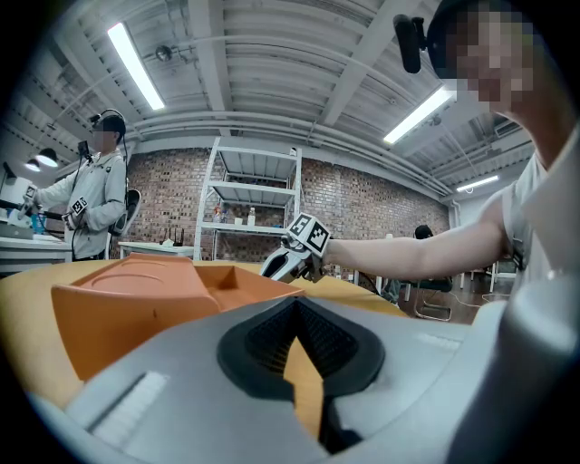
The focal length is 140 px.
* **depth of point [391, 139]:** 1.85 metres
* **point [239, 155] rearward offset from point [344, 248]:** 1.12 metres
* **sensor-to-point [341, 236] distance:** 2.28 metres
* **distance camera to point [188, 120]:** 1.50 metres
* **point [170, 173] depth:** 1.63 metres
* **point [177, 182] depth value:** 1.65 metres
